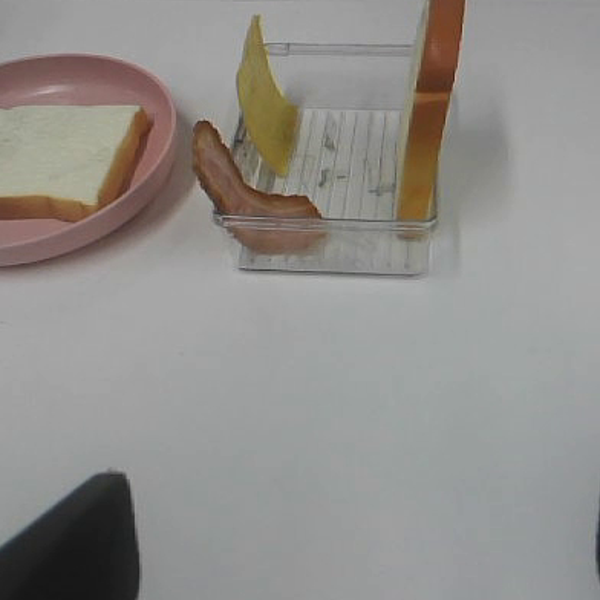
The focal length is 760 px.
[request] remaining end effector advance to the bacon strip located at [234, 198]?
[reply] Around 344 millimetres.
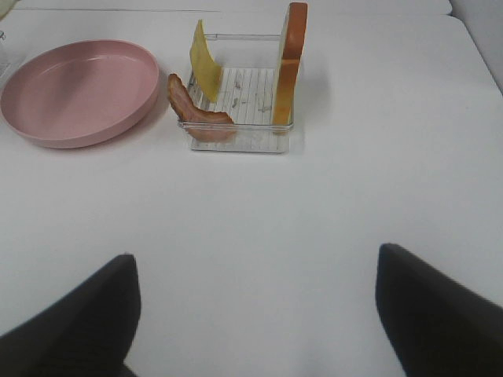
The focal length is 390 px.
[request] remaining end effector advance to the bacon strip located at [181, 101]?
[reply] Around 342 millimetres.
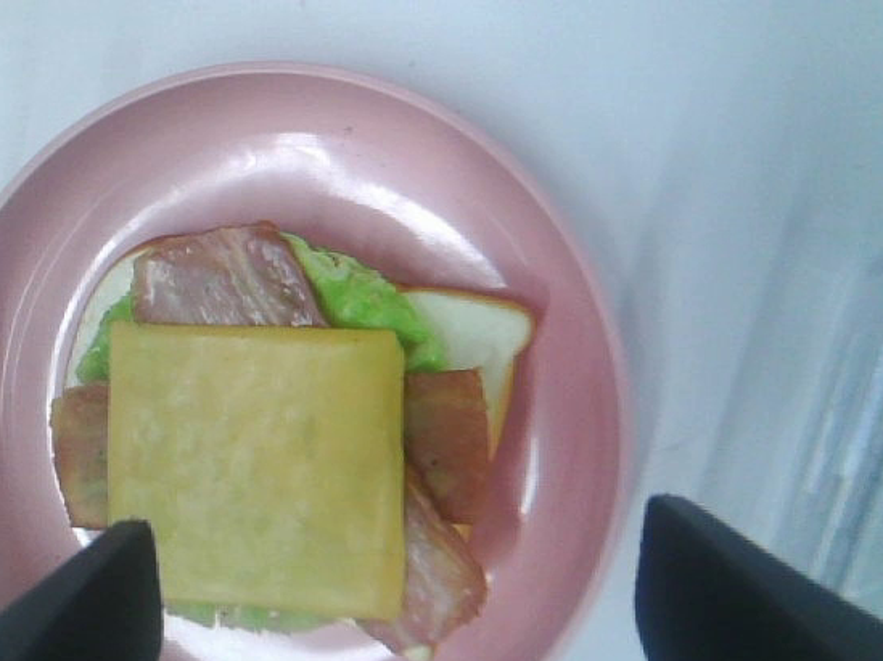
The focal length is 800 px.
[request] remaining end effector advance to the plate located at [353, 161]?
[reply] Around 143 millimetres.
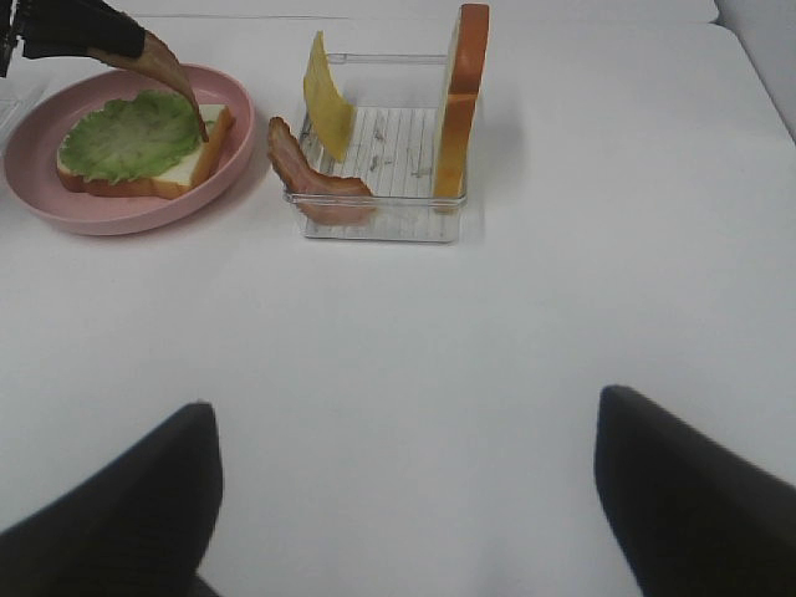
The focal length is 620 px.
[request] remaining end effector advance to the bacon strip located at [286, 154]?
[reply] Around 342 millimetres.
